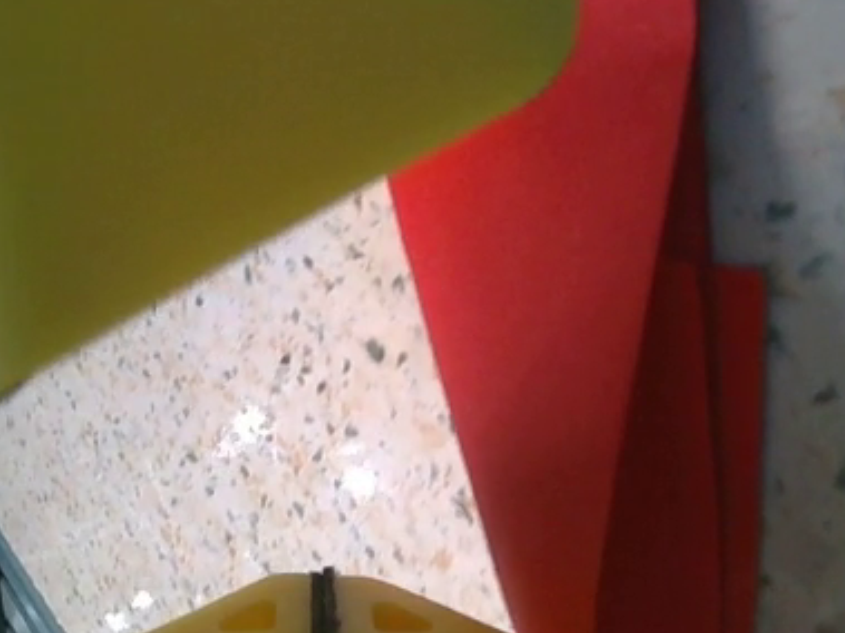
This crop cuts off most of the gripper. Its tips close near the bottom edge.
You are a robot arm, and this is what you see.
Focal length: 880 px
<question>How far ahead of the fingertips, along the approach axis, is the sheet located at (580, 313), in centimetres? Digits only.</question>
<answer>1.2</answer>
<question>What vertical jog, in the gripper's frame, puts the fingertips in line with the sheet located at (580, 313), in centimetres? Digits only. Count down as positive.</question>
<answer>-3.1</answer>
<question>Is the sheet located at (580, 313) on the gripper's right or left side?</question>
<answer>right</answer>
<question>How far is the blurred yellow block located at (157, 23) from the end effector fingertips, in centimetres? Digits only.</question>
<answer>7.5</answer>
